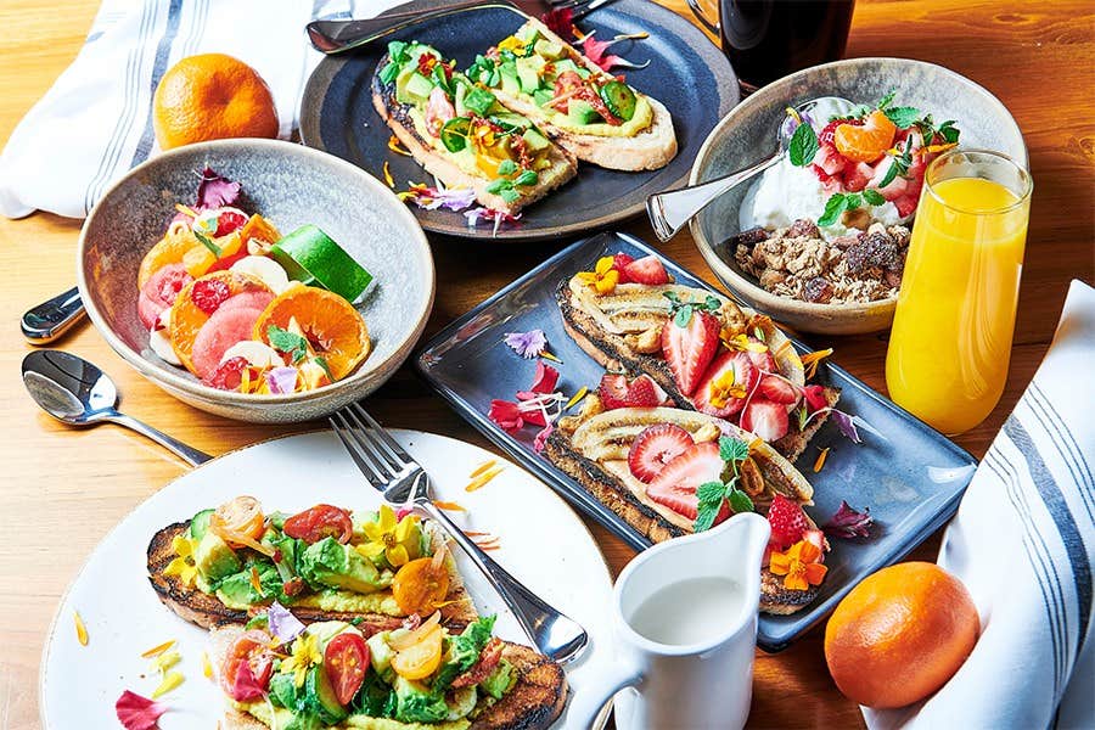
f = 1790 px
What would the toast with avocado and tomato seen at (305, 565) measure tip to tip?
135 mm
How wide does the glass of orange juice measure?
52 mm
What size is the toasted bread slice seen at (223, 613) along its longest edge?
141 mm
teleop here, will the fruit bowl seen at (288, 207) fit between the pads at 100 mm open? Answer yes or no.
No
